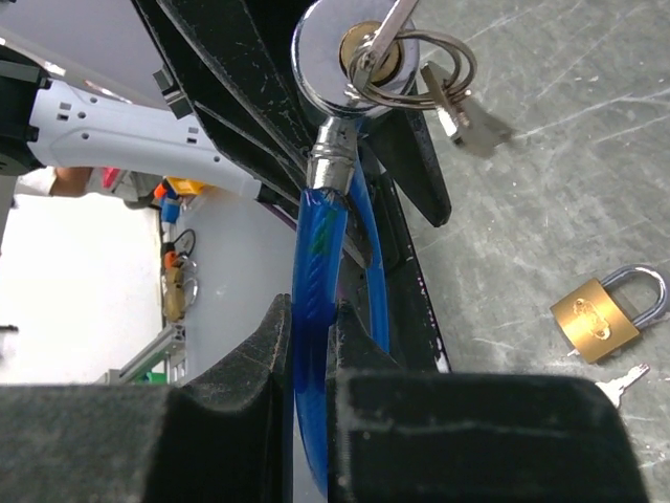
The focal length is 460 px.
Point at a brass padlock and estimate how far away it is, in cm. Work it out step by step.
Position in the image: (594, 322)
Endpoints: (569, 338), (661, 274)
Size in pixels = √((661 - 569)² + (338 - 274)²) = 112 px
True size ≈ 7.2 cm
Distance = focal length · true size / size in pixels = 460 · 7.2 / 112 = 29.6 cm
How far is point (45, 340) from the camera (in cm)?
218.8
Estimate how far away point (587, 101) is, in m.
0.37
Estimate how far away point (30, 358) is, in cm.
213.5
